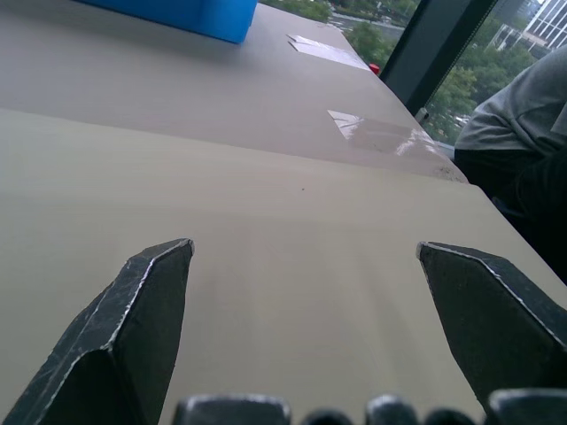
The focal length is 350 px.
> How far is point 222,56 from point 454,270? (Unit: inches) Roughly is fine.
Approximately 12 in
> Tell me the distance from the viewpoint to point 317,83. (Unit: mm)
Approximately 365 mm
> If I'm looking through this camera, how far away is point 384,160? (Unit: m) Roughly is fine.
Approximately 0.29 m
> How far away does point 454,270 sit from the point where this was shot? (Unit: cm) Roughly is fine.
Approximately 9 cm
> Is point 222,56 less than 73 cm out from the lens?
Yep
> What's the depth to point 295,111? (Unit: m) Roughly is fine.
Approximately 0.29 m
